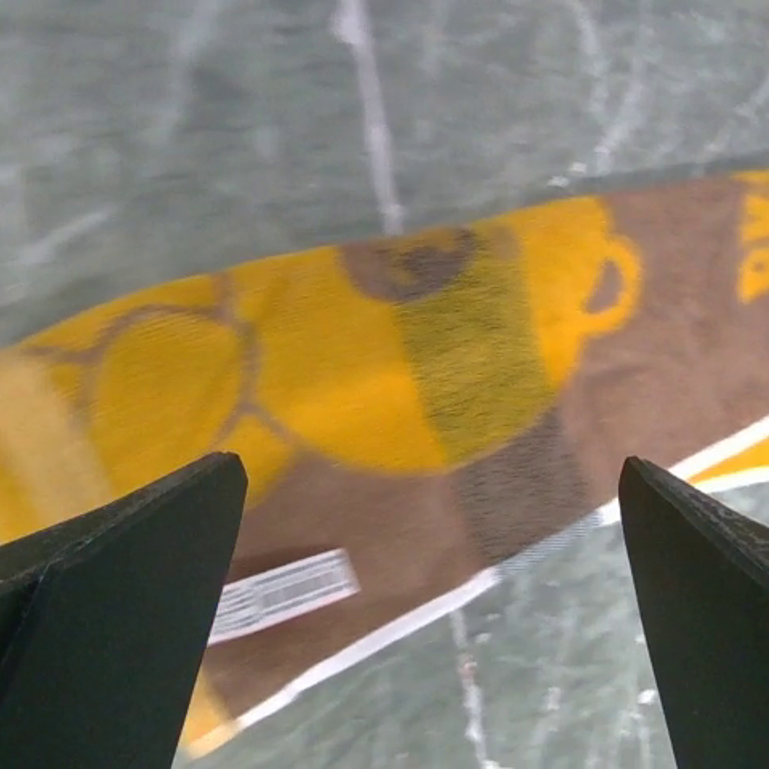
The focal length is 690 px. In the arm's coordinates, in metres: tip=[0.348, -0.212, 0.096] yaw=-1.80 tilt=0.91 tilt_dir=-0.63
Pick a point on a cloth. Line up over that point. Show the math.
Cloth: at (739, 327)
Going straight down, the gripper lands at: (322, 425)
Error right in the image ≈ 0.185 m
Error up in the image ≈ 0.035 m
Image right, in the arm's axes = (cos(yaw), sin(yaw)) = (cos(-1.80), sin(-1.80)) = (-0.227, -0.974)
Image up, in the arm's axes = (-sin(yaw), cos(yaw)) = (0.974, -0.227)
Move = error right × image right + error up × image up = 0.185 × (-0.227, -0.974) + 0.035 × (0.974, -0.227) = (-0.008, -0.188) m
Target = tip + move = (0.348, -0.212) + (-0.008, -0.188) = (0.340, -0.400) m
Distance to move = √((-0.008)² + (-0.188)²) = 0.188 m
Lined up to begin with (within 0.02 m)? 0.188 ≥ 0.02, so no
